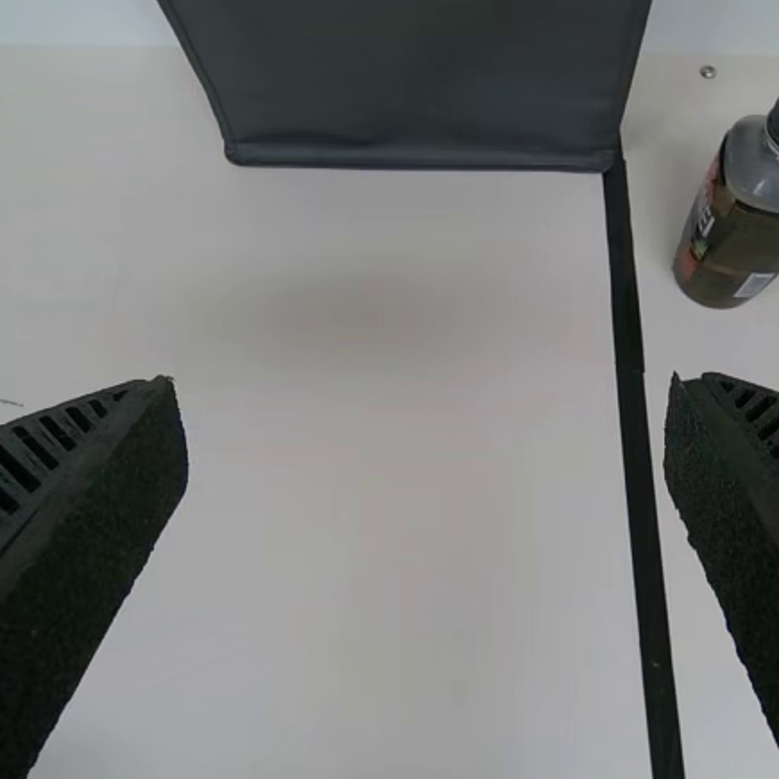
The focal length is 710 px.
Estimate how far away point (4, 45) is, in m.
0.591
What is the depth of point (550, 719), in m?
0.384
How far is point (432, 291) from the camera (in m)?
0.498
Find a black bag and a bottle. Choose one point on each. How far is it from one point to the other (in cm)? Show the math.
Black bag: at (421, 45), depth ≈ 44.6 cm
Bottle: at (770, 188), depth ≈ 38.2 cm
Offset in the image plane ≈ 22.2 cm
Depth offset = 44.6 - 38.2 = 6.4 cm
Straight-line distance = √(offset in the image plane² + depth offset²) = √(22.2² + 6.4²) = 23.1 cm
